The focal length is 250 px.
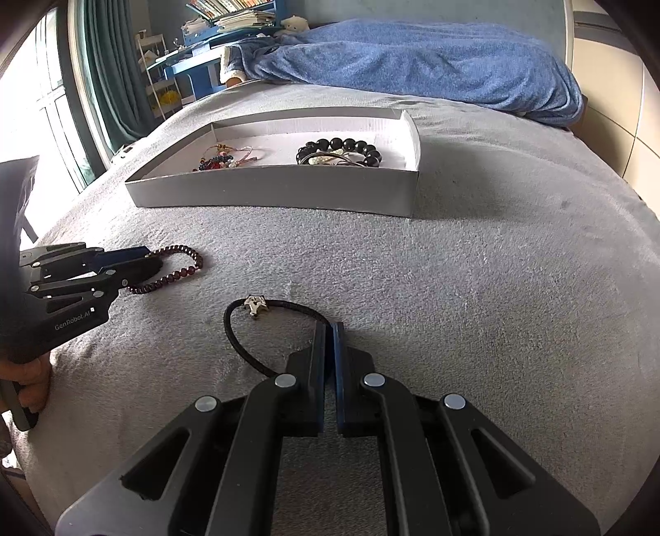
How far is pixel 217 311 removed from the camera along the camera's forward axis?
0.425 feet

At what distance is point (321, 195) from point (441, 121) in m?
0.349

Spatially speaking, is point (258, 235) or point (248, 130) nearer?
point (258, 235)

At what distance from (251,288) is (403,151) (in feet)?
0.683

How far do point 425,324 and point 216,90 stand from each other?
6.856 ft

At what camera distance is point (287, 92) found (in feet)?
2.017

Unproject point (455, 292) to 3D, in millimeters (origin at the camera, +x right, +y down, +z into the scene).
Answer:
(71, 12, 127)

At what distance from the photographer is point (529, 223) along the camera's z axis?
163 mm

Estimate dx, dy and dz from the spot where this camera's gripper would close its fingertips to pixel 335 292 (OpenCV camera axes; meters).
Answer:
(0.004, -0.025, 0.005)

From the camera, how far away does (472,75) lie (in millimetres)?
538

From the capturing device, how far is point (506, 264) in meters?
0.136

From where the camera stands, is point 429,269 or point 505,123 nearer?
point 429,269

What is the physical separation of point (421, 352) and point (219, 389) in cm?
9.4

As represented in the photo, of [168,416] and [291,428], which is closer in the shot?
[291,428]

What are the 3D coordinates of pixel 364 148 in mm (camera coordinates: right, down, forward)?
(37, -122, 231)

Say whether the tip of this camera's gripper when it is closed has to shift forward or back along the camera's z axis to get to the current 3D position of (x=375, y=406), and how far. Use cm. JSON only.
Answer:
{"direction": "back", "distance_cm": 6.1}

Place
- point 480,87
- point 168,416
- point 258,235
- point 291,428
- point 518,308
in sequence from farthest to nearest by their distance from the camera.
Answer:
point 480,87
point 258,235
point 518,308
point 168,416
point 291,428

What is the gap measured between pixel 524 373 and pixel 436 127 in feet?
1.236

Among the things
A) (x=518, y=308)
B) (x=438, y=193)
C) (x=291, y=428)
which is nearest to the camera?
(x=291, y=428)

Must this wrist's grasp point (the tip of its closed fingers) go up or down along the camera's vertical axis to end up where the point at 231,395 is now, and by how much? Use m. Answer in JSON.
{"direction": "down", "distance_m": 0.019}

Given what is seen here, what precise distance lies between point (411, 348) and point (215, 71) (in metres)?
2.209

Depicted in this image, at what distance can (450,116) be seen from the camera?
389 mm

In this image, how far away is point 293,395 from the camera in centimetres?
7.1

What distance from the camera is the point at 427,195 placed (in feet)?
0.633

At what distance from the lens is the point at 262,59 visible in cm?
70.6

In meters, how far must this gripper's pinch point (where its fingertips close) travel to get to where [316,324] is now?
0.020

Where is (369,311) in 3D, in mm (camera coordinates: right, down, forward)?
(21, 20, 125)
